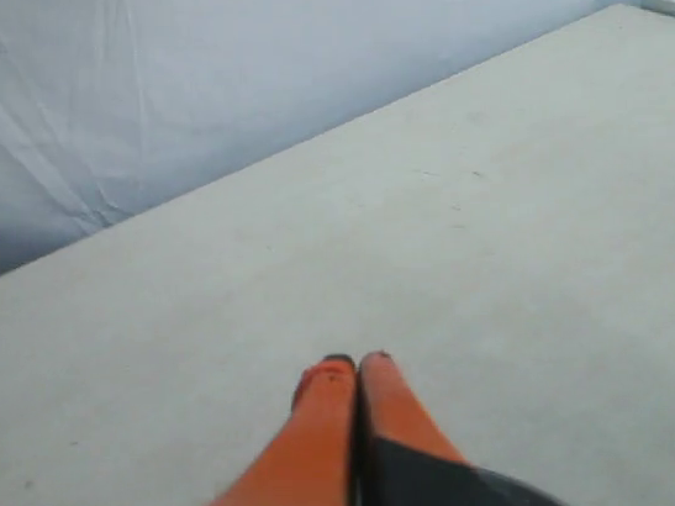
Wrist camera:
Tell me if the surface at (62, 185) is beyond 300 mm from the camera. Yes.
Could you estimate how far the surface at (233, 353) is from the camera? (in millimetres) 470 mm.
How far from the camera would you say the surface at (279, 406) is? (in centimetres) 43.1 cm.
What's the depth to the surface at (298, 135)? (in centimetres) 73.1 cm.
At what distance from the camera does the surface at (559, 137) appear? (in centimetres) 63.2 cm.
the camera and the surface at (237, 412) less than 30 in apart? Yes.
